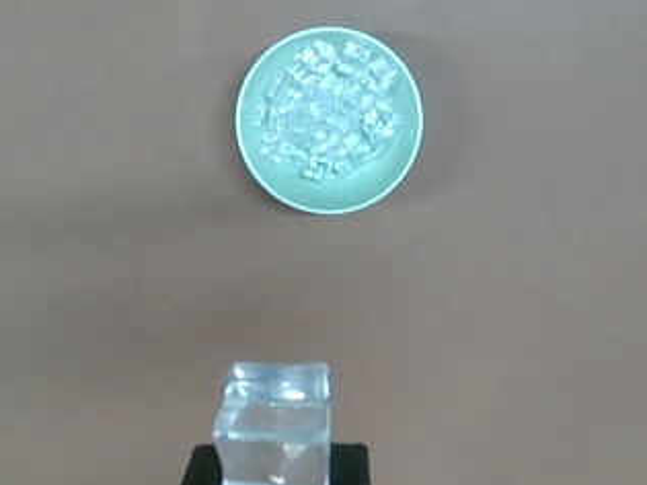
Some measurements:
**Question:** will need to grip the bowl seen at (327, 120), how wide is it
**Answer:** 13.8 centimeters

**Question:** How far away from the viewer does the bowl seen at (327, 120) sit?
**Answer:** 60.0 centimeters

